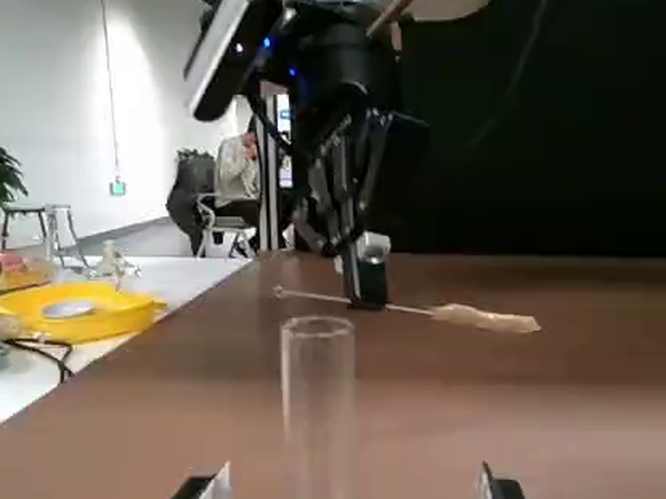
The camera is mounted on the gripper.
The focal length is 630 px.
Depth-wise, which is further back, the spot at (552,130) or the spot at (265,77)? Answer: the spot at (552,130)
Depth-wise, which is further back, the spot at (130,494) or the spot at (601,312)? Answer: the spot at (601,312)
Depth-wise, which is further back, the spot at (292,430) or the spot at (557,196)? Answer: the spot at (557,196)
